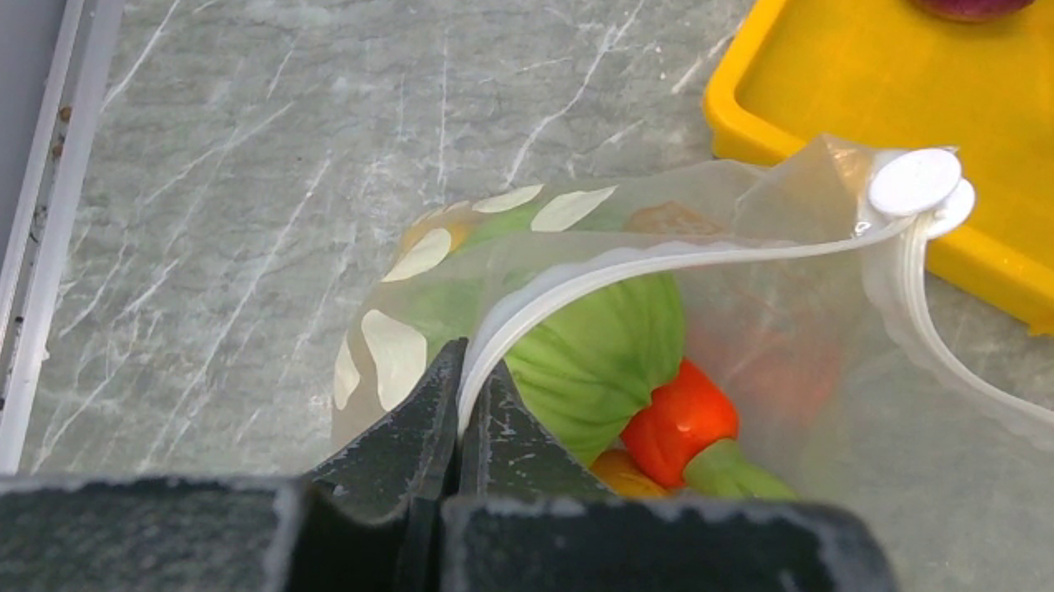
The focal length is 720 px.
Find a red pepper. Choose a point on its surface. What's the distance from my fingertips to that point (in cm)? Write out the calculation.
Where the fingertips would meet: pixel (475, 359), depth ≈ 14.9 cm
Red pepper: pixel (690, 418), depth ≈ 25.7 cm
Ahead = object depth − fingertip depth = 25.7 − 14.9 = 10.8 cm
Right of the fingertips ≈ 7.3 cm
Down from the fingertips ≈ 3.4 cm
Straight-line distance = √(ahead² + right² + down²) = √(10.8² + 7.3² + 3.4²) = 13.5 cm
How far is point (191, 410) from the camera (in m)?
0.349
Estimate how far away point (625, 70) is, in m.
0.382
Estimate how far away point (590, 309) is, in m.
0.198
